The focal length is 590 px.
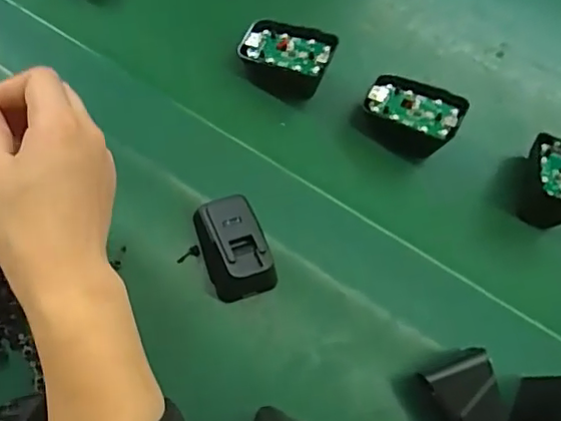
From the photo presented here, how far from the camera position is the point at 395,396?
1.347ft

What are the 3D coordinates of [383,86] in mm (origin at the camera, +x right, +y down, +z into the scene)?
(75, -94, 460)

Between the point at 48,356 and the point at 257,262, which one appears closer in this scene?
the point at 48,356

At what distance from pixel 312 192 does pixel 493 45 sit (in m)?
0.203

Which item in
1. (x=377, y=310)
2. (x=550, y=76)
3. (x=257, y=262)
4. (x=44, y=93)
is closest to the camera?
(x=44, y=93)

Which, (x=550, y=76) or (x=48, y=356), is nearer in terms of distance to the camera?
(x=48, y=356)

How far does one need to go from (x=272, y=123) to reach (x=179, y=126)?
7.3cm

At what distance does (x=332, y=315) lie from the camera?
417 millimetres

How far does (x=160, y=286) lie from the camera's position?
1.308 ft

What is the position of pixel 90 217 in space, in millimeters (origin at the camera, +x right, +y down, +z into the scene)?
(-92, 3, 273)

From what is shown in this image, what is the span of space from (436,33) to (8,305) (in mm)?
400

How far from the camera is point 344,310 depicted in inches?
16.57

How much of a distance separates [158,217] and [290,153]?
116 mm

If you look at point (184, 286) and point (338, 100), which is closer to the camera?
point (184, 286)

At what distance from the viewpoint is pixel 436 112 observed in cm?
45.2

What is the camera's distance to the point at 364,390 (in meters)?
0.408

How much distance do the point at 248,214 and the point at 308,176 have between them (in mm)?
77

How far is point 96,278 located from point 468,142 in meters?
0.331

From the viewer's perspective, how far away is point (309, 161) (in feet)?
1.497

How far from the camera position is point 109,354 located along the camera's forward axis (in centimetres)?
25.9

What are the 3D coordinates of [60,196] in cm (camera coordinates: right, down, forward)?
(-10.3, -0.6, 26.0)

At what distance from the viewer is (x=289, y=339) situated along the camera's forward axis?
0.406 meters

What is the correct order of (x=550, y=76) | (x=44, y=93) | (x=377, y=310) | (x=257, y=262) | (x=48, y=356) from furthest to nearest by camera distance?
1. (x=550, y=76)
2. (x=377, y=310)
3. (x=257, y=262)
4. (x=44, y=93)
5. (x=48, y=356)
